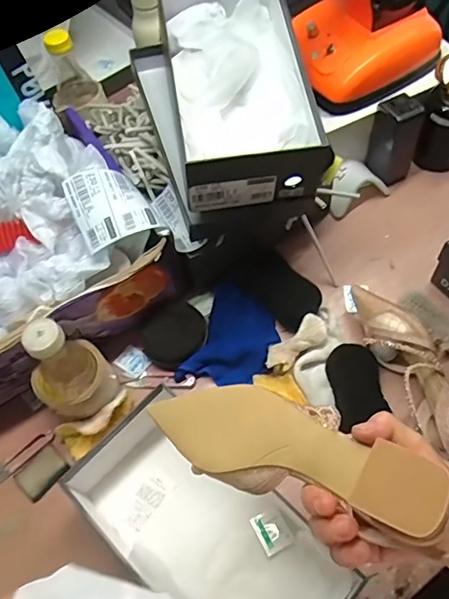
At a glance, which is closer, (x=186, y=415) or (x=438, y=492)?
(x=438, y=492)

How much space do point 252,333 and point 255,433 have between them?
313 mm

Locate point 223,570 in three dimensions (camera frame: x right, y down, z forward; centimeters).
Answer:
(-0.1, 30.0, 55.6)

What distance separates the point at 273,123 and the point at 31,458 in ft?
1.700

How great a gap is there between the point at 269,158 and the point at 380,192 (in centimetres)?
31.8

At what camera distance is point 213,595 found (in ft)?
1.768

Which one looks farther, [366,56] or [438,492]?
[366,56]

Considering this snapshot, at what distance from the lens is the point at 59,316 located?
598mm

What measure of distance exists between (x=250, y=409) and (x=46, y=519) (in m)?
0.367

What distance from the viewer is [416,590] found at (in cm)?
53.9

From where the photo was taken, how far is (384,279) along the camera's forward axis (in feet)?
2.442

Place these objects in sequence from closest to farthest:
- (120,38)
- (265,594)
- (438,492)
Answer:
(438,492) < (265,594) < (120,38)

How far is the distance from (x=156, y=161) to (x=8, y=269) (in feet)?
0.798

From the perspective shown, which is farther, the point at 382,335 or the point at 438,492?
the point at 382,335

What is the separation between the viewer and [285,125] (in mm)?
618

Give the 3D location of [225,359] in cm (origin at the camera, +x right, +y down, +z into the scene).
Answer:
(0.1, 8.0, 66.9)

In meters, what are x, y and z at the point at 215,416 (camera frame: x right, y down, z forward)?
(-0.007, 0.092, 0.397)

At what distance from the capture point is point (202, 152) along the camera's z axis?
58.8 cm

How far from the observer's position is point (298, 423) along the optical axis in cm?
37.2

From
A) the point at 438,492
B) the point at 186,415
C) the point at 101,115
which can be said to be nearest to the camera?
the point at 438,492

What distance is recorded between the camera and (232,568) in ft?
1.827

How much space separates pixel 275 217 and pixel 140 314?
0.790 feet

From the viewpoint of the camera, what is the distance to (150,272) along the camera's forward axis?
2.119 ft
